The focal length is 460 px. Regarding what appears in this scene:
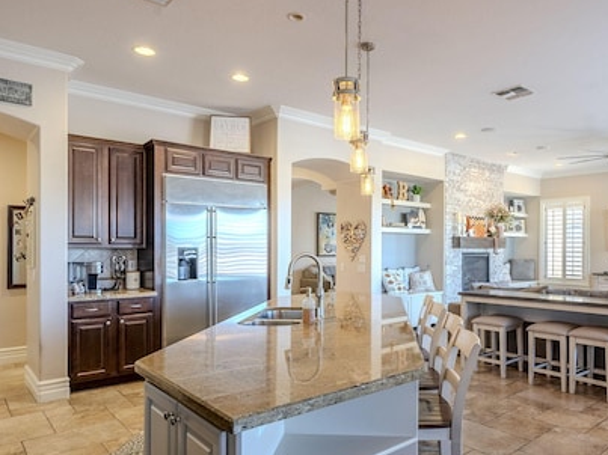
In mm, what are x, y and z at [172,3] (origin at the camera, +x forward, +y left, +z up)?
(3301, 841, 1470)

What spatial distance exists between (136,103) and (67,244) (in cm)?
176

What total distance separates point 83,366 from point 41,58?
2.68m

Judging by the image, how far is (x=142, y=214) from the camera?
16.4 feet

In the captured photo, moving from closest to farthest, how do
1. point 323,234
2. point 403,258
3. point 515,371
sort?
point 515,371 → point 403,258 → point 323,234

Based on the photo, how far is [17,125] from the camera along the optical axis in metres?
4.39

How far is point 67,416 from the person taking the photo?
3.79 meters

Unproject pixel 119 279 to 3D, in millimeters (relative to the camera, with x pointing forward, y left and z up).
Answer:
(5162, 1917, -570)

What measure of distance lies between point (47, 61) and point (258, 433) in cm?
404

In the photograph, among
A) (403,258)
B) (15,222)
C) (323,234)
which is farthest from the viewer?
(323,234)

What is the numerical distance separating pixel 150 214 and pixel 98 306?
40.4 inches

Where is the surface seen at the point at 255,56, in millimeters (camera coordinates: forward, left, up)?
(4096, 379, 1435)

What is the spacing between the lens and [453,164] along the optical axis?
773 centimetres

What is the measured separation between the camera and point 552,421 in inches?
127

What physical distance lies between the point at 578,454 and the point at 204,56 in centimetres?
413

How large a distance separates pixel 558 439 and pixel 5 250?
18.9 ft

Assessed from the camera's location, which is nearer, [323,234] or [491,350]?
[491,350]

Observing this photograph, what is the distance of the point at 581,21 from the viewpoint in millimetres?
3176

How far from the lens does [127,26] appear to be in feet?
12.1

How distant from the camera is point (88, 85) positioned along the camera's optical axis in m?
4.98

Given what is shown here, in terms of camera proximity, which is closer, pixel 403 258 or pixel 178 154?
pixel 178 154

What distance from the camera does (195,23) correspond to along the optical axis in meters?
3.57

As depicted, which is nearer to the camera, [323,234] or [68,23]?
[68,23]
